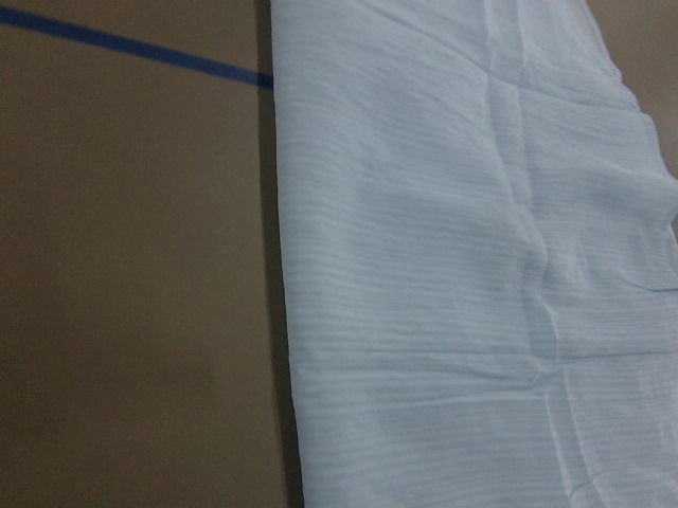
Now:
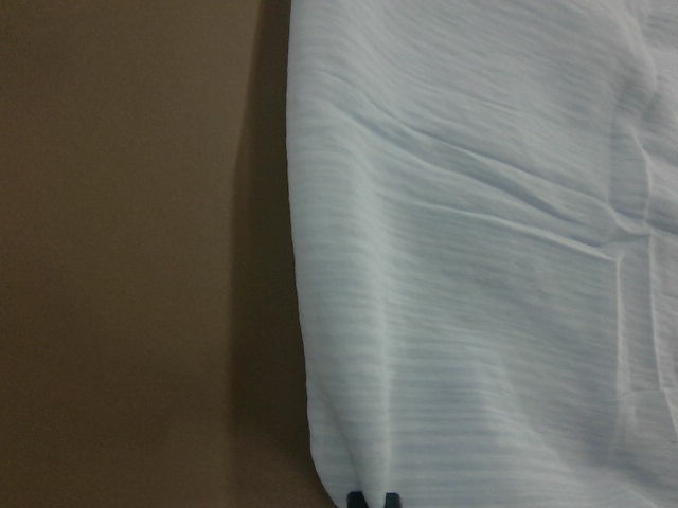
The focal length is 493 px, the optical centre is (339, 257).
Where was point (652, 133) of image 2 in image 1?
[550, 290]
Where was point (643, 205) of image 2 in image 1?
[554, 349]
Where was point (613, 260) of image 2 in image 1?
[542, 398]
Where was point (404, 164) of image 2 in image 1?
[389, 380]
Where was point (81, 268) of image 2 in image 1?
out of view
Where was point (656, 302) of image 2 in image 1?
[577, 417]
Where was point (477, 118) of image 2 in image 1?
[430, 325]
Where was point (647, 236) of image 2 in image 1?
[561, 370]
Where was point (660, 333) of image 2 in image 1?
[584, 439]
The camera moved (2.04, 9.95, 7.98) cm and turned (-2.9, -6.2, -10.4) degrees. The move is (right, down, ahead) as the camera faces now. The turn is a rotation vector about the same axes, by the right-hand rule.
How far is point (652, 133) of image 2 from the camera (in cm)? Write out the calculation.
Match in image 1: (550, 290)
Lens distortion: small
With the camera's turn undone = (550, 290) rotated by (2.9, 6.2, 10.4) degrees = (607, 311)
Parallax in y = 311 - 133 = 178 px
Pixels from centre = 311 - 257 = 54 px
Depth = (focal length × move down - pixels from centre × move ahead) / parallax = (493 × 9.95 - 54 × 7.98) / 178 = (4905.35 - 430.92) / 178 = 4474.43 / 178 = 25.1 cm
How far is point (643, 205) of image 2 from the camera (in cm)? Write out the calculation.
Match in image 1: (554, 349)
Lens distortion: small
With the camera's turn undone = (554, 349) rotated by (2.9, 6.2, 10.4) degrees = (599, 371)
Parallax in y = 371 - 205 = 166 px
Pixels from centre = 371 - 257 = 114 px
Depth = (focal length × move down - pixels from centre × move ahead) / parallax = (493 × 9.95 - 114 × 7.98) / 166 = (4905.35 - 909.72) / 166 = 3995.63 / 166 = 24.1 cm
